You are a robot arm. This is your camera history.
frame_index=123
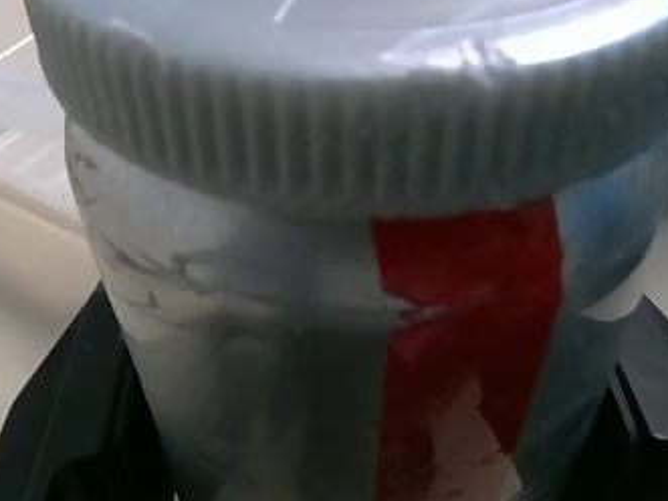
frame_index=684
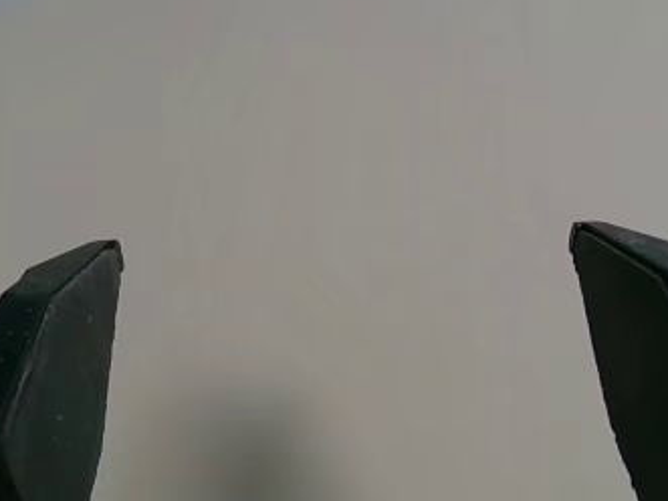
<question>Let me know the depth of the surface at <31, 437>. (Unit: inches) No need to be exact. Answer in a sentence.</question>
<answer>The distance between the camera and the surface at <31, 437> comes out to 3 in.</answer>
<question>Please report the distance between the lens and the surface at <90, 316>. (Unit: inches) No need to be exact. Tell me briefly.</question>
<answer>The depth at the surface at <90, 316> is 4 in.</answer>
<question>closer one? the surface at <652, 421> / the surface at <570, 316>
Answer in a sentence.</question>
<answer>Of the surface at <652, 421> and the surface at <570, 316>, the lower depth value goes to the surface at <652, 421>.</answer>
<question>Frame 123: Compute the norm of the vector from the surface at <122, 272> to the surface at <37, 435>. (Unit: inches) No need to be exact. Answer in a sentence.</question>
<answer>Going straight from the surface at <122, 272> to the surface at <37, 435> covers 1 in.</answer>
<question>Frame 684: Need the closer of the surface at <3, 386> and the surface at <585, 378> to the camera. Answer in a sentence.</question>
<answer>Of the two, the surface at <3, 386> and the surface at <585, 378>, the one nearest the camera is the surface at <3, 386>.</answer>
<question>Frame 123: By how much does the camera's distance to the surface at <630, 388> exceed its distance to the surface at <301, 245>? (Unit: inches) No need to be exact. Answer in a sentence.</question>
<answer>The distance from the camera to the surface at <630, 388> minus the distance to the surface at <301, 245> comes out to 1 in.</answer>
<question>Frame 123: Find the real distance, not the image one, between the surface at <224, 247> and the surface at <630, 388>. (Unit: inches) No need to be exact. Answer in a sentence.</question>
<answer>The distance separating the surface at <224, 247> and the surface at <630, 388> is roughly 2 in.</answer>
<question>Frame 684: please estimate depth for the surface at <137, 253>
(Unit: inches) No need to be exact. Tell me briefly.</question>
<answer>The depth of the surface at <137, 253> is 10 in.</answer>
